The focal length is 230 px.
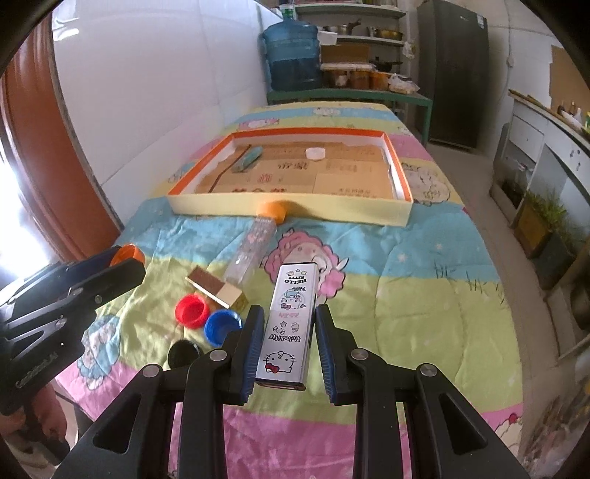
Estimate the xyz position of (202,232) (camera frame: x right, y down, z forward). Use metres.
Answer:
(-0.105, -0.024, 0.255)

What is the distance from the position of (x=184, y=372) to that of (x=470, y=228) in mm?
307

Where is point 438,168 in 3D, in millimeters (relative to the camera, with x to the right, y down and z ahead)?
(255, -144, 314)

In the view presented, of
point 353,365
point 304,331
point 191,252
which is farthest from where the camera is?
point 191,252

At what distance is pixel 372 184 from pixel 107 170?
15.62 inches

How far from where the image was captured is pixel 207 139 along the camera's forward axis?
1.678 ft

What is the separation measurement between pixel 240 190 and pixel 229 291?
17.2 cm

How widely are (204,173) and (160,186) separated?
107 mm

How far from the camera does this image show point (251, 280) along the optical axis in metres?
0.202

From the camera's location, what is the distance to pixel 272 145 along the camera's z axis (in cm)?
40.1

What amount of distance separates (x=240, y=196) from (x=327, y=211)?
0.315 ft

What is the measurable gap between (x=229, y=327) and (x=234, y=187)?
8.15 inches

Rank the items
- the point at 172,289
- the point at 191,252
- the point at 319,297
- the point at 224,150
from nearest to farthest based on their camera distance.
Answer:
the point at 319,297
the point at 172,289
the point at 191,252
the point at 224,150

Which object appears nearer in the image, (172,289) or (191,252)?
(172,289)

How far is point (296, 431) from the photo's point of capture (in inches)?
4.52

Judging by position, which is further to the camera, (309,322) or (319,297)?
(319,297)

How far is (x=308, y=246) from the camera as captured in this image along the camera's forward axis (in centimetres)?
22.1

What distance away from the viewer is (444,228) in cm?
22.0

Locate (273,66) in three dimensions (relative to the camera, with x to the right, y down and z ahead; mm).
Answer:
(-87, -917, 847)

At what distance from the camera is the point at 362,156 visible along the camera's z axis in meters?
0.332

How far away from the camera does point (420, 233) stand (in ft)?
0.719

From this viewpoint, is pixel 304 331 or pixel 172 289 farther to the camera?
pixel 172 289

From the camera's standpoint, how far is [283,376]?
9.4 cm
